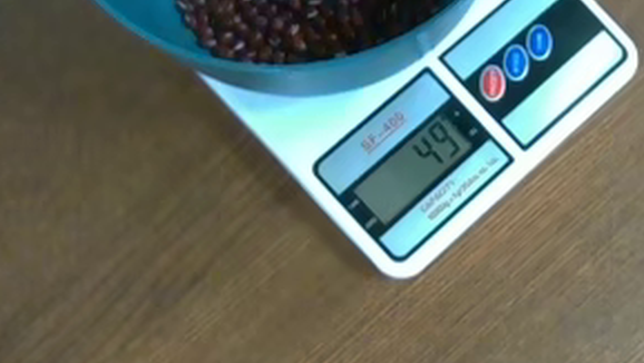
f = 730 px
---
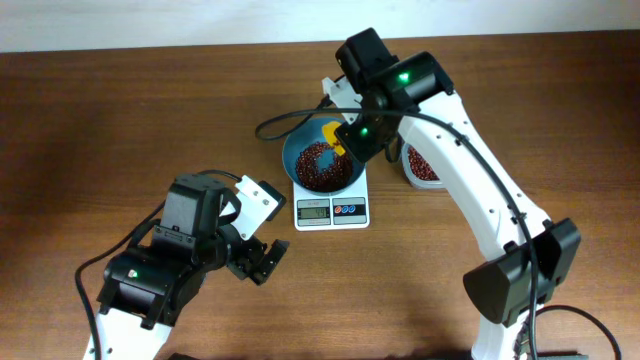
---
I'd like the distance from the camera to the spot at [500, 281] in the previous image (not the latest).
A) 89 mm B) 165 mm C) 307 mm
C)
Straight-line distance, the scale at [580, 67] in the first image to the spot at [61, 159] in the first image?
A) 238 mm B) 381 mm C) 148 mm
A)
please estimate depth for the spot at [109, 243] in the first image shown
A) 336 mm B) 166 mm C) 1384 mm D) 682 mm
A)
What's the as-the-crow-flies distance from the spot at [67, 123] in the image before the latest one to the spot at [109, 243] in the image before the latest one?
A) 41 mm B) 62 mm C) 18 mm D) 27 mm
B)
